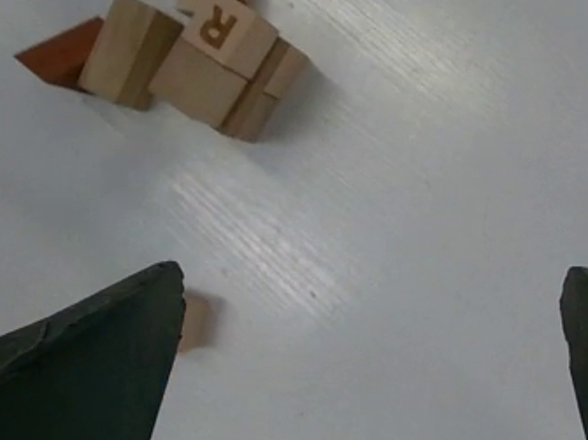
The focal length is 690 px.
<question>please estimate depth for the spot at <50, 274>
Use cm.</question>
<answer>45.9cm</answer>
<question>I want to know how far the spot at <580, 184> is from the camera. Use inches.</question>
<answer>13.6in</answer>
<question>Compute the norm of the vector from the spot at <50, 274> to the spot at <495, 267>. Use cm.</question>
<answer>27.7cm</answer>
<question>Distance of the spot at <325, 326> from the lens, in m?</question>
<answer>0.395m</answer>
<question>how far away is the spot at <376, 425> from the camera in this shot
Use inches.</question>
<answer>15.1in</answer>
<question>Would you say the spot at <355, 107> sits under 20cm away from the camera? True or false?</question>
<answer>false</answer>
